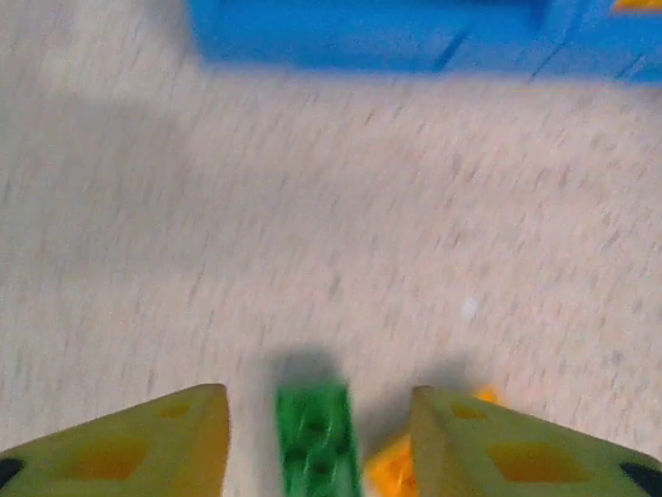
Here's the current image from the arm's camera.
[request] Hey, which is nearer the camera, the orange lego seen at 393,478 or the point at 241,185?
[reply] orange lego seen at 393,478
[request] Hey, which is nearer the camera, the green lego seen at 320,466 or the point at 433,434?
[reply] point at 433,434
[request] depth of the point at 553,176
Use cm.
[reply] 24.8
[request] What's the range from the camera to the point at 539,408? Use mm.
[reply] 229
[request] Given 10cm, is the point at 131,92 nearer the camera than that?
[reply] No.
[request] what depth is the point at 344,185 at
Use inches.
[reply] 9.4
